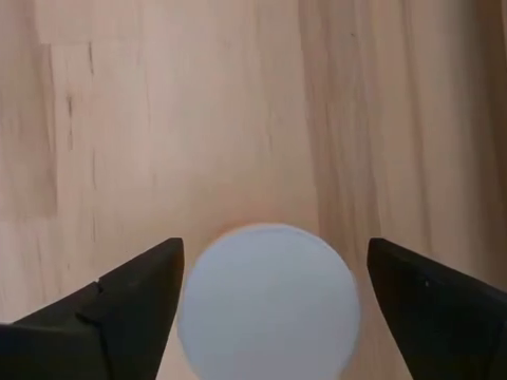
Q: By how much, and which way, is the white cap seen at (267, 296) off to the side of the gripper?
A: 0.6 centimetres left
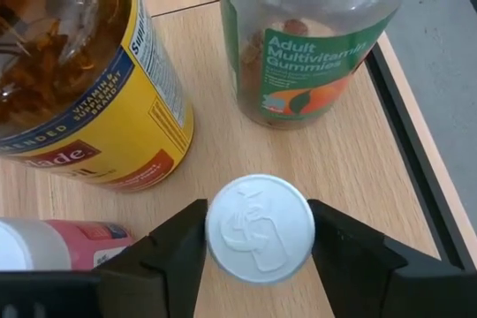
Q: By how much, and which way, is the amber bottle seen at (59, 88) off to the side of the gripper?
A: 5.2 centimetres left
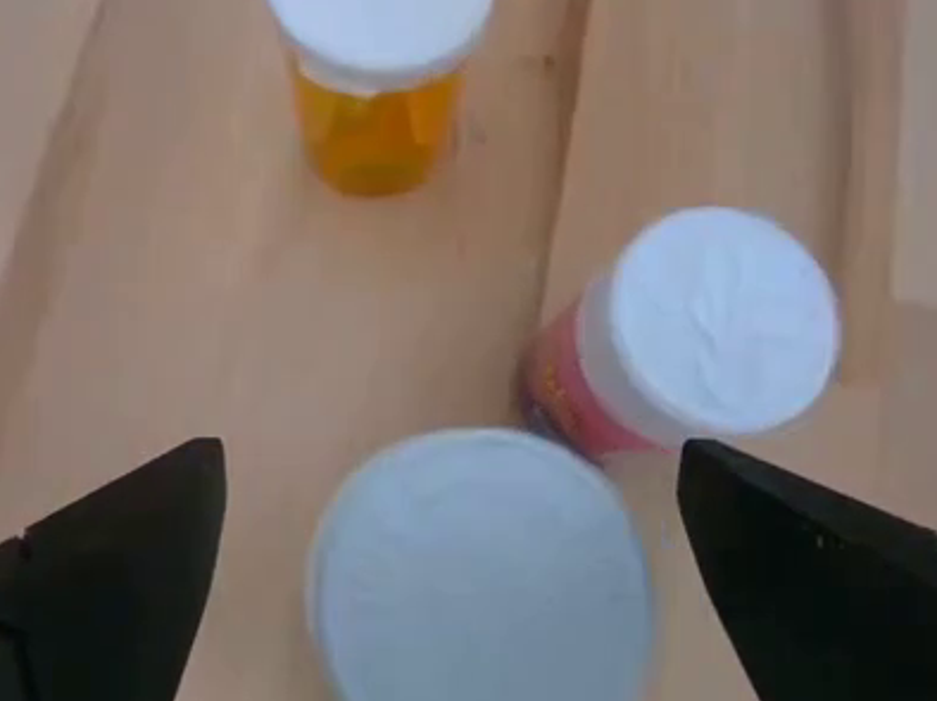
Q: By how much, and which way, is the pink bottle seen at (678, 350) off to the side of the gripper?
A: 3.5 centimetres right
